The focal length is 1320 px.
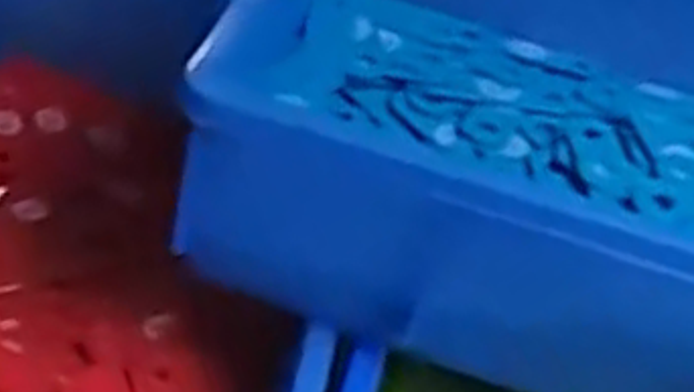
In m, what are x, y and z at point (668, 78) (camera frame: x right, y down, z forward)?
(0.160, -0.059, 0.688)

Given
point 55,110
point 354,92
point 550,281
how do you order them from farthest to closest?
1. point 55,110
2. point 354,92
3. point 550,281

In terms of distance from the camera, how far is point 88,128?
747mm

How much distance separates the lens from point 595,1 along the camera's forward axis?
2.235ft

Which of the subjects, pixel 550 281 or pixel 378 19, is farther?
pixel 378 19

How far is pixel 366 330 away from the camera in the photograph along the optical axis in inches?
21.09

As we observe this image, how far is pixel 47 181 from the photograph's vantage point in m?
0.687

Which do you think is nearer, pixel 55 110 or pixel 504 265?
pixel 504 265

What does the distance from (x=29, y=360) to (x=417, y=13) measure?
0.859 feet

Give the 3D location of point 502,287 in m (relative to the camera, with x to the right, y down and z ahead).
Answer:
(0.057, 0.034, 0.499)

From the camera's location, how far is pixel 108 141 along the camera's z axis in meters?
0.743

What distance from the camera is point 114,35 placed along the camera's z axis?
2.488 ft

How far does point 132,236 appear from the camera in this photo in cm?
66.4

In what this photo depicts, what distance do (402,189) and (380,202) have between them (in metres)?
0.012

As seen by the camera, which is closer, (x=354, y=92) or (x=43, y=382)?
(x=43, y=382)

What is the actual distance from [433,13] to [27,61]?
23.8 cm

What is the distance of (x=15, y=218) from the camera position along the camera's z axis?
649 millimetres

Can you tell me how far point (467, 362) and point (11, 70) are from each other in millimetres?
349

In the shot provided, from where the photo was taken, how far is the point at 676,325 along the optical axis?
0.491m

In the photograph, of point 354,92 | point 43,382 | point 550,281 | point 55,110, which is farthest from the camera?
point 55,110

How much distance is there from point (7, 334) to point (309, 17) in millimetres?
221

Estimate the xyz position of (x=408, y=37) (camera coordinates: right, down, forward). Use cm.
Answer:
(3.0, -7.9, 66.7)

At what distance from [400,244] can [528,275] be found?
48 mm
